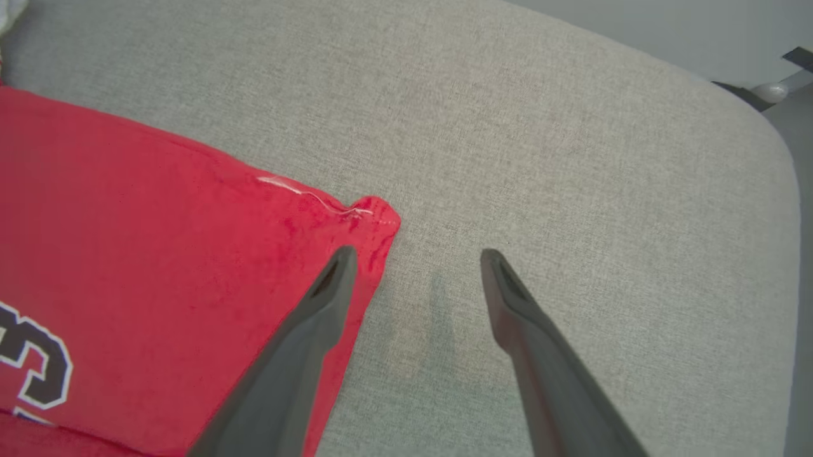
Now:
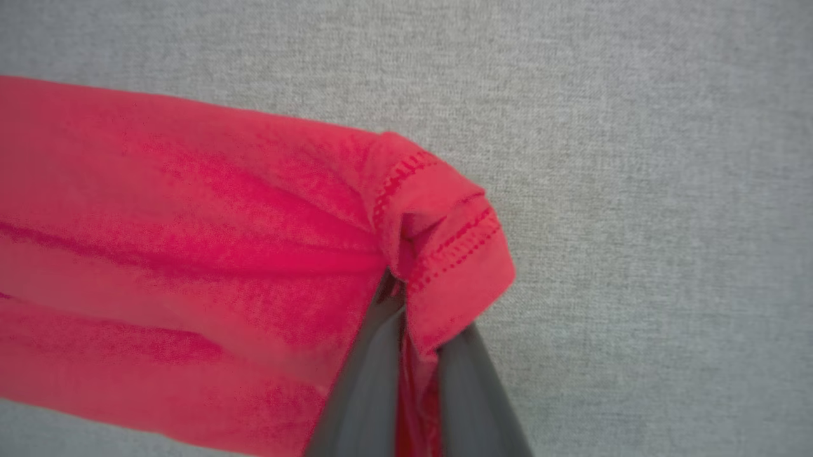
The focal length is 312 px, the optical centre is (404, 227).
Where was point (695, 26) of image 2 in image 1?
[630, 410]
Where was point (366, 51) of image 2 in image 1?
[427, 386]
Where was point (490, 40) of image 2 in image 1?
[505, 398]
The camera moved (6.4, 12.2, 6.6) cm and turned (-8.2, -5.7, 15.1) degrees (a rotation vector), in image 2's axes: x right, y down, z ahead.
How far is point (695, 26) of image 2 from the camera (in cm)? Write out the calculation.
Match in image 1: (630, 410)
Lens distortion: too large to triangulate
Depth by eye ≈ 11.3 cm
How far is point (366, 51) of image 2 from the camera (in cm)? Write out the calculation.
Match in image 1: (427, 386)
Lens distortion: small
Without the rotation = (427, 386) rotated by (8.2, 5.7, -15.1) degrees = (490, 321)
Parallax in y = 321 - 51 = 270 px
Pixels from centre = 321 - 227 = 94 px
Depth = (focal length × move down - pixels from centre × move ahead) / parallax = (312 × 12.2 - 94 × 6.6) / 270 = (3806.4 - 620.4) / 270 = 3186 / 270 = 11.8 cm
